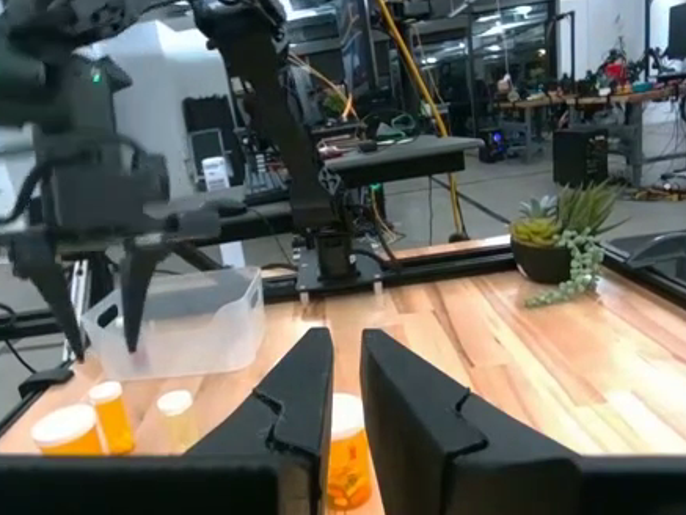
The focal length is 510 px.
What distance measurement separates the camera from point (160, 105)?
4.204 meters

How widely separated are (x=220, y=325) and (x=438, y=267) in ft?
1.187

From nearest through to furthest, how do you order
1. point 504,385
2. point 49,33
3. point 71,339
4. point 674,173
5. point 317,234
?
point 49,33
point 71,339
point 504,385
point 317,234
point 674,173

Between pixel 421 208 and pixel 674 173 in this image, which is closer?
pixel 421 208

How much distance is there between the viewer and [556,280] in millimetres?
682

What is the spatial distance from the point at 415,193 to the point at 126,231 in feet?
10.153

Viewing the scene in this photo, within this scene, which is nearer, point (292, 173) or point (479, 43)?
point (292, 173)

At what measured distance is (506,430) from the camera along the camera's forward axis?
0.215 feet

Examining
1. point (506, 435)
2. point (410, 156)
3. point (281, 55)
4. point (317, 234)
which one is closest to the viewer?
point (506, 435)

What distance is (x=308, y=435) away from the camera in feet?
0.205

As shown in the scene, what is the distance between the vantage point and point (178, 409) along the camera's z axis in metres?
0.430

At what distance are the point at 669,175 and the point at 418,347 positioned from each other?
4.375 metres

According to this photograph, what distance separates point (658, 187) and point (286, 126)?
4196 millimetres

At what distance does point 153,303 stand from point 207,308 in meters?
0.079

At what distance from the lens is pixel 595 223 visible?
2.216ft

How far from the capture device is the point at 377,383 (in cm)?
9.1

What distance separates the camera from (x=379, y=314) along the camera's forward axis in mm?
676

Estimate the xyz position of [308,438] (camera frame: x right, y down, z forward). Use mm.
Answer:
(-4, 22, 62)

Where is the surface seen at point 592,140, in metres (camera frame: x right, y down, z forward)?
(2.006, -0.944, 4.257)

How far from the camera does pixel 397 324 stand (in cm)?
64.1

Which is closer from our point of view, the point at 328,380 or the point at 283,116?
the point at 328,380

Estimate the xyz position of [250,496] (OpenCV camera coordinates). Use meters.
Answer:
(-0.006, 0.017, 0.035)

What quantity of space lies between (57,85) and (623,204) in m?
4.468
